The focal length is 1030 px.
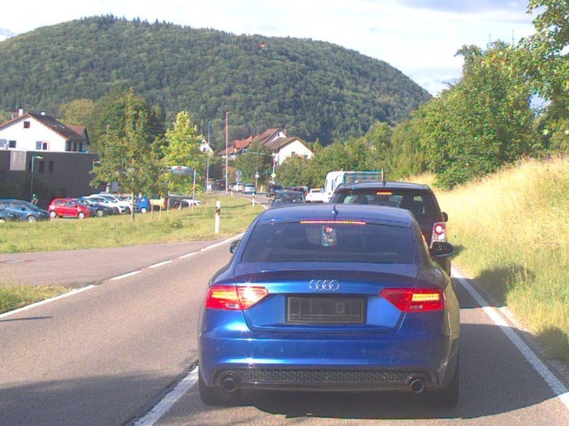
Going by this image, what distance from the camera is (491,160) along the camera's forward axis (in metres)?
56.3

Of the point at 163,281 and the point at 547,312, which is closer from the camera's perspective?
the point at 547,312

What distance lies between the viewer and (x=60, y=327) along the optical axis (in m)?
11.6

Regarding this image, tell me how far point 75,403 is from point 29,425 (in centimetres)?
65

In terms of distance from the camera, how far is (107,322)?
12063 mm

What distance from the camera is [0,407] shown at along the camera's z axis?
24.2 feet

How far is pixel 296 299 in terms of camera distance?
666 centimetres

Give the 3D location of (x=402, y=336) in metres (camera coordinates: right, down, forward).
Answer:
(0.74, 0.75, 6.49)

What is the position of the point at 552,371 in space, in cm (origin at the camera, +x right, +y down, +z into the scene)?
(227, 130, 864)

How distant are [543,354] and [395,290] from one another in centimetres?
374

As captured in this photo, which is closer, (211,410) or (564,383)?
(211,410)

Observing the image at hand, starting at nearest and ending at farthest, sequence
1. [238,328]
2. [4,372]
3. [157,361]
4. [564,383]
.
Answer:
[238,328], [564,383], [4,372], [157,361]

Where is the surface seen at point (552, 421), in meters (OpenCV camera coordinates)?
(1.80, 1.35, 6.86)

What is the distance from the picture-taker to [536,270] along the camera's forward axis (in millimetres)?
16268

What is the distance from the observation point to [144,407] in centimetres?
743

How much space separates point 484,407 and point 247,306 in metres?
1.73

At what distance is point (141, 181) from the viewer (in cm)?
5969

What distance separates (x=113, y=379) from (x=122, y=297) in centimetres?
631

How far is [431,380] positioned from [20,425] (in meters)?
2.63

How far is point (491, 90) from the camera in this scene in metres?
55.7

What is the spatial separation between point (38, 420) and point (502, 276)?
34.0 feet

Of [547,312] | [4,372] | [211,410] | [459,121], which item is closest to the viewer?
[211,410]
